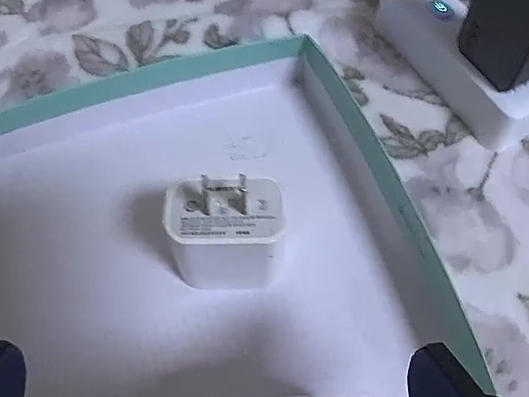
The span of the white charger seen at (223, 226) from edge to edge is 4 cm.
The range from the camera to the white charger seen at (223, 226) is 15 cm.
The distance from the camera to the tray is 21 cm.
